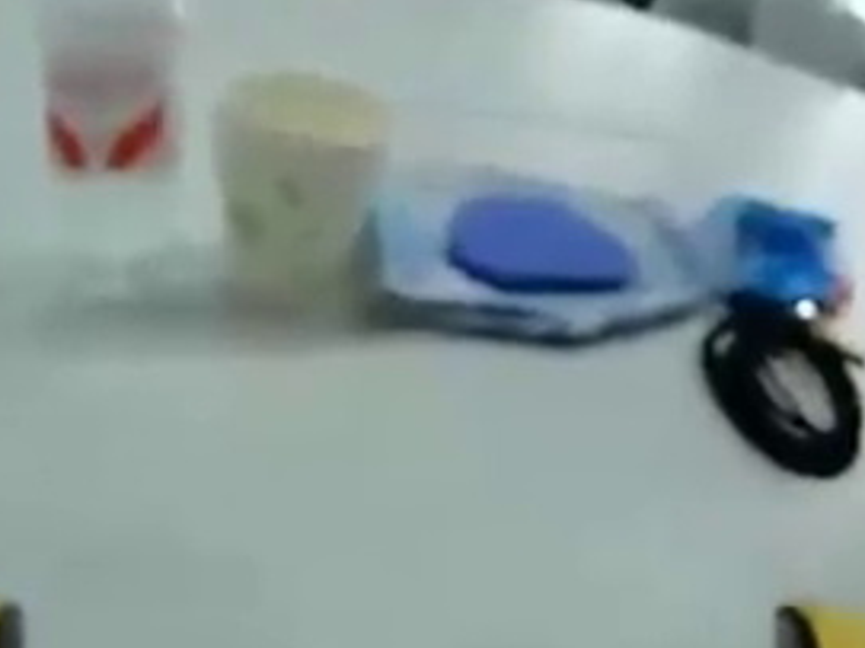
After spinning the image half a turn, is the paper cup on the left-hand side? No.
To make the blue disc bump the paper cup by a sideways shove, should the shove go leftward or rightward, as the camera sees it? Leftward.
